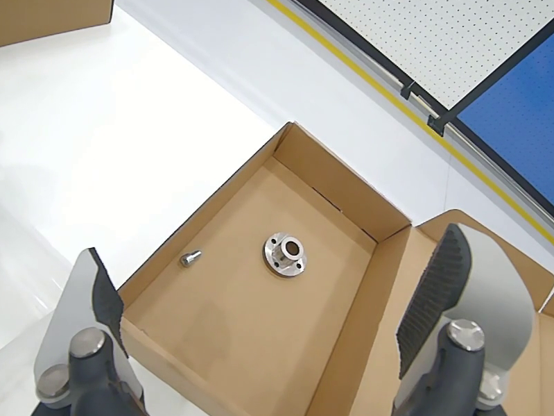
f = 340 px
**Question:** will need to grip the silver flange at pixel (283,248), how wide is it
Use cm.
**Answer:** It's about 4.7 centimeters across.

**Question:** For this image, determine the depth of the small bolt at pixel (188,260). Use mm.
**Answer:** Estimated at 333 millimeters.

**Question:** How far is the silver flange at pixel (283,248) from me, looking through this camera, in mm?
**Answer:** Roughly 377 millimeters.

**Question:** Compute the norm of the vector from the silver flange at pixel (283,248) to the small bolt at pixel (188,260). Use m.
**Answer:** About 0.104 meters.

